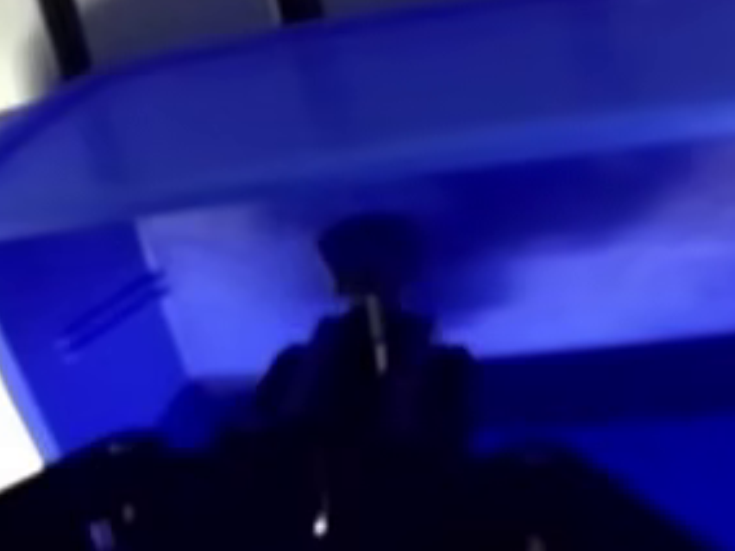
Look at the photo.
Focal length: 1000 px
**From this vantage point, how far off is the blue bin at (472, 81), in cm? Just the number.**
11.4

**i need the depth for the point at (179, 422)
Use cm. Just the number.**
21.7

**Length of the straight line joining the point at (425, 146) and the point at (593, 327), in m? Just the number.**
0.102

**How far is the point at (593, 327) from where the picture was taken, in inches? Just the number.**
7.5

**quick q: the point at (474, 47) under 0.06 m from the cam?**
No

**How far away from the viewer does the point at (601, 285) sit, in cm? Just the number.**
18.5

